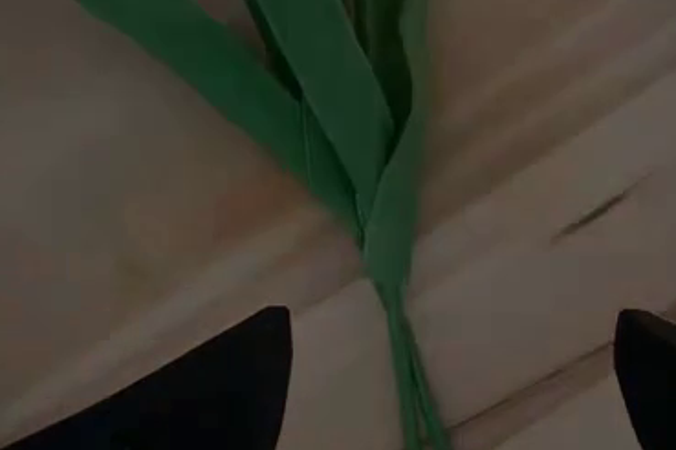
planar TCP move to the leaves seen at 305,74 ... Left by 3.5 cm, then up by 4.3 cm.
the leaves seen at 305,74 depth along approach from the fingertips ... 5.1 cm.
